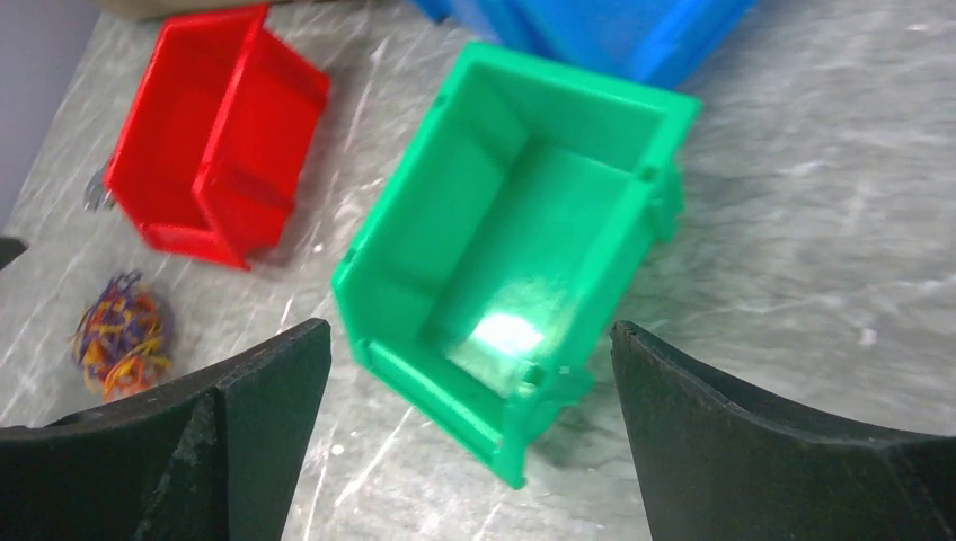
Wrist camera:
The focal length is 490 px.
If the camera pans steadily, which direction, right or left, keeps the big blue plastic bin at <669, 28> in view the longest?
right
To put the big blue plastic bin at <669, 28> at the image centre by turning the camera, should the camera turn left or right?
right
Moving the red bin at <201, 180> which way, left or right, would make it more off-centre in the picture?
left
